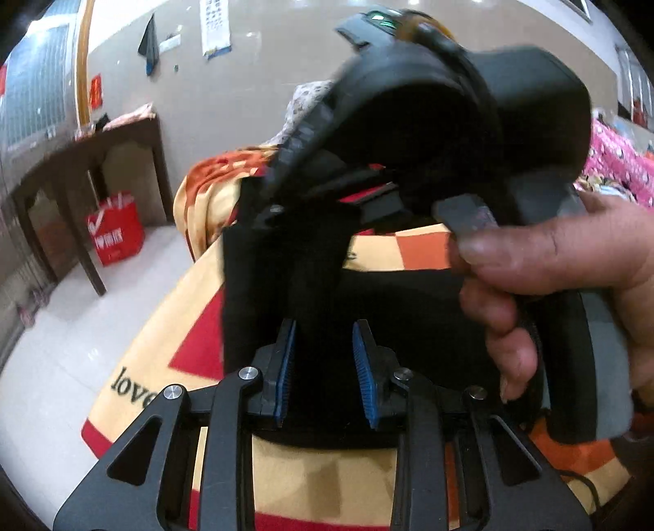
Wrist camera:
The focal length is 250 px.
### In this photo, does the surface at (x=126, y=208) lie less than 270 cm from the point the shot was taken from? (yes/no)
yes

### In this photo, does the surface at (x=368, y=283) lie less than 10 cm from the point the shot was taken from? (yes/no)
no

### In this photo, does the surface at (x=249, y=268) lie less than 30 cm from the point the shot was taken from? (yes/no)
yes

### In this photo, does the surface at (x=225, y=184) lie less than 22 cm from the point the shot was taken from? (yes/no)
no

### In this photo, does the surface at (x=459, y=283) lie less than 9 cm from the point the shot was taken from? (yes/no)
no

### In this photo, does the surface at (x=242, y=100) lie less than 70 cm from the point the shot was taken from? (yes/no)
no

